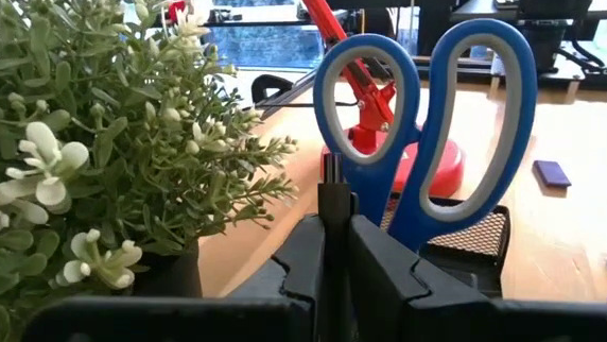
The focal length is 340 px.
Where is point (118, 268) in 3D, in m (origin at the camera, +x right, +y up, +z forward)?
(-0.057, -0.030, 0.105)

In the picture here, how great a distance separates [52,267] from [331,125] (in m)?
0.098

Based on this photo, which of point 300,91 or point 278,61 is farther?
point 278,61

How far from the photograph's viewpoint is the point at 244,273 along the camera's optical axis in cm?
26.4

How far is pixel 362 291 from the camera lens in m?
0.087

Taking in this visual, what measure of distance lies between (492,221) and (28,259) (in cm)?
30.7

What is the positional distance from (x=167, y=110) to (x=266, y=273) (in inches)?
3.39

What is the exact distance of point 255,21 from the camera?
2152mm

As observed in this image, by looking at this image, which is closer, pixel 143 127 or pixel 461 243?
pixel 143 127

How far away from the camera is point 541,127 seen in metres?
0.433

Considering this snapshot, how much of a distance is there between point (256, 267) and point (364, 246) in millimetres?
202

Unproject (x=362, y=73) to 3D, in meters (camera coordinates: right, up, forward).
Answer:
(0.057, 0.095, 0.334)

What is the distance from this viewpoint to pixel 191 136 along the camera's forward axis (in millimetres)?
136

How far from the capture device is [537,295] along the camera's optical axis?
0.225 m

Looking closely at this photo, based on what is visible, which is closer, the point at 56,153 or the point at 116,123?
the point at 56,153

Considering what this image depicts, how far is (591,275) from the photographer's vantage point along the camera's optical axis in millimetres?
236

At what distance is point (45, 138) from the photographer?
0.080 meters
